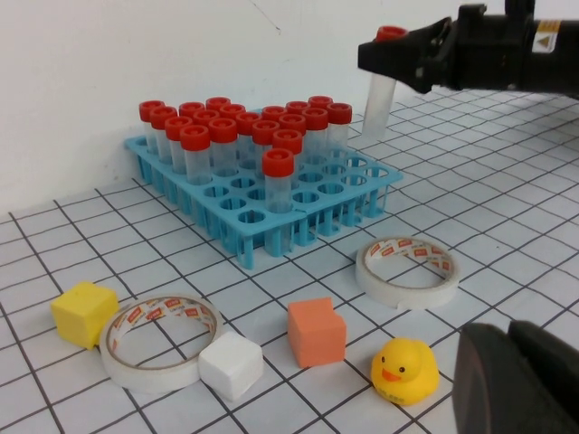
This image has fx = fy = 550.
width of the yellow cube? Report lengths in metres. 0.041 m
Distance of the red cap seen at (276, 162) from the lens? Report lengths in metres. 0.492 m
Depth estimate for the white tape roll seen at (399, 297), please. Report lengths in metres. 0.477 m
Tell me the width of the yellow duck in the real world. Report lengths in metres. 0.047 m
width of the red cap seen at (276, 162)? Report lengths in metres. 0.028 m
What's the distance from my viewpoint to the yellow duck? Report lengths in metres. 0.373 m
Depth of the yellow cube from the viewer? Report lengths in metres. 0.422 m
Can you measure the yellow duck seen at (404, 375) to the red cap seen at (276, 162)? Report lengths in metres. 0.217 m
